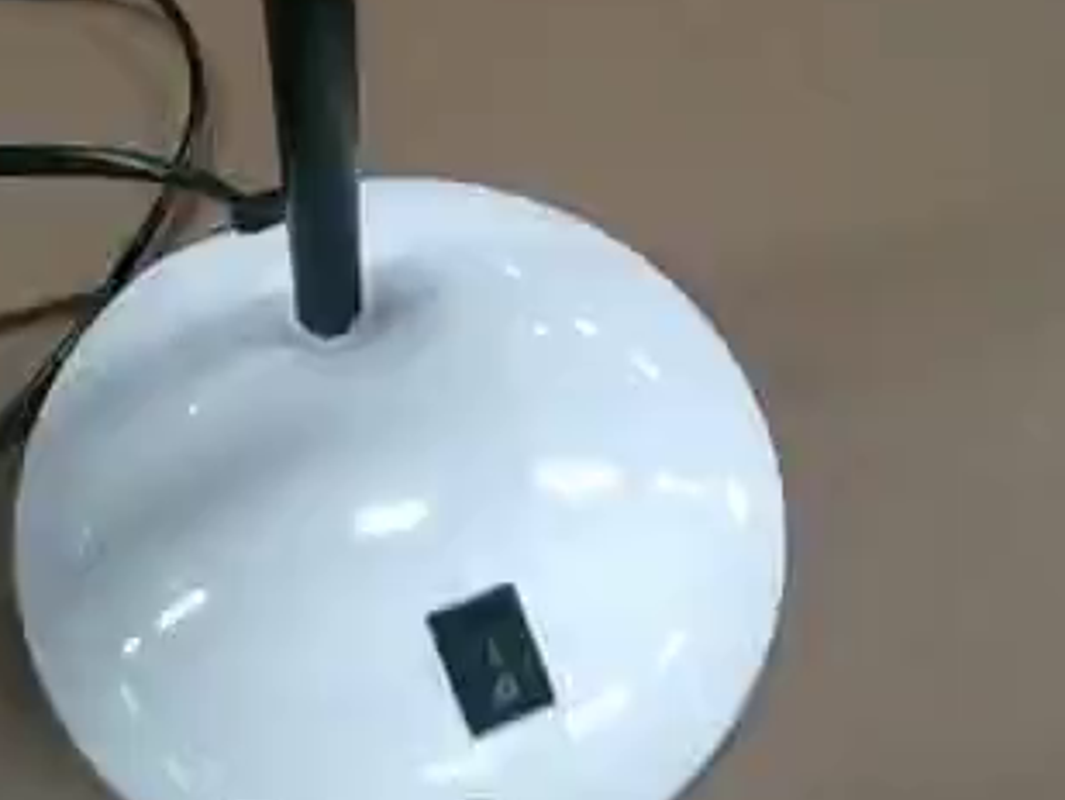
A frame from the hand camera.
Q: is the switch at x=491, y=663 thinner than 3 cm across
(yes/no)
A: Yes
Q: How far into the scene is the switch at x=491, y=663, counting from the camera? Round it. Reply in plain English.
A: The switch at x=491, y=663 has a depth from the camera of 0.22 m.
